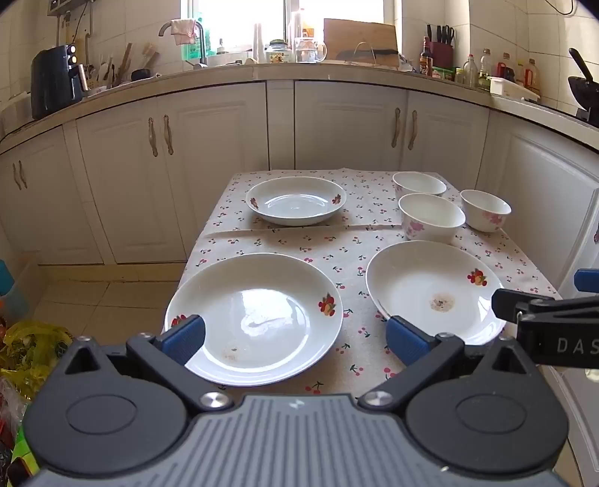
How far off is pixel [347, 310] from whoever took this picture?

0.308 metres

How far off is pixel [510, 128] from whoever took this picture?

0.705 metres

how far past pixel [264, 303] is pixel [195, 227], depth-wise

0.724 metres

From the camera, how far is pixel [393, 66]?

1.023 metres

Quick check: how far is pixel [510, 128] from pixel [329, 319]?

0.986 metres

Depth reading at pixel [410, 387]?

0.064 metres

